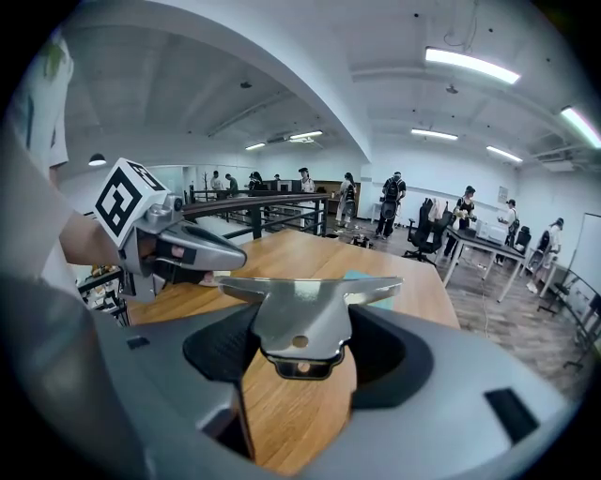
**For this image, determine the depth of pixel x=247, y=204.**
0.90 meters

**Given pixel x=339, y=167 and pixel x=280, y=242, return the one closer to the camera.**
Pixel x=280, y=242

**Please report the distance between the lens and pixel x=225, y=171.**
5.60 meters

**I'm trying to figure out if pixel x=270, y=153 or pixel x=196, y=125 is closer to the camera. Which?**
Pixel x=196, y=125

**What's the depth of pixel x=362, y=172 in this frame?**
4.63 meters

